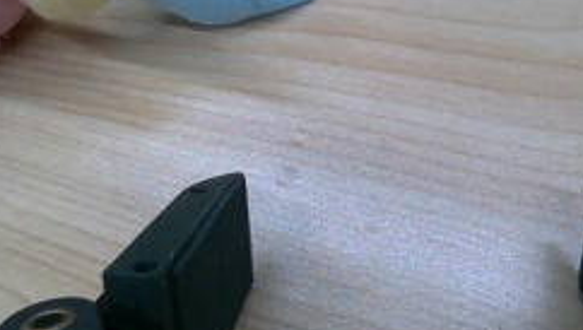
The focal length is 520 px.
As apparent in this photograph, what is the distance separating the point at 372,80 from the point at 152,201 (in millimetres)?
57

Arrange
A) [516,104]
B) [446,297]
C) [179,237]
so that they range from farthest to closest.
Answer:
[516,104], [446,297], [179,237]

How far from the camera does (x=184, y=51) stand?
0.138m

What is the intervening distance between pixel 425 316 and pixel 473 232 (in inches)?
0.81

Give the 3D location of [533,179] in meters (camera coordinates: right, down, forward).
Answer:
(0.052, 0.003, 0.107)

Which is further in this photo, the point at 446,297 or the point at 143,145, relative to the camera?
the point at 143,145

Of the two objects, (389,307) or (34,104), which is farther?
(34,104)

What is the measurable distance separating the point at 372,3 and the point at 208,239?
0.293 feet

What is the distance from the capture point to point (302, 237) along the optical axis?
10.7 centimetres

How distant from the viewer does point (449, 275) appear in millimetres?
98

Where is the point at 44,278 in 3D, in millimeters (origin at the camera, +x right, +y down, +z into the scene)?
(-48, 22, 110)

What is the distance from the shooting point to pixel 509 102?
0.387 ft

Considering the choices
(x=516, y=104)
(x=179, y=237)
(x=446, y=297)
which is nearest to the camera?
(x=179, y=237)

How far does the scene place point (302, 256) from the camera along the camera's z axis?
0.344 feet

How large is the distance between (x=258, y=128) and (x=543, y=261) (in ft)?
0.223

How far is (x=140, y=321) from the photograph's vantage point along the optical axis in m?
0.066

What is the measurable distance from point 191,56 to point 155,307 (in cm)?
8.5

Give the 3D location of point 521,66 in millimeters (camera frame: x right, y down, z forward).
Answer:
(57, -25, 123)

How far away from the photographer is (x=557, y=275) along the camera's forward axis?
9.5 cm

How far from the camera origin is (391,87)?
0.124 metres

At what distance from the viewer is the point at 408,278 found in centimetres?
9.9

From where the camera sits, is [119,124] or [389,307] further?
[119,124]
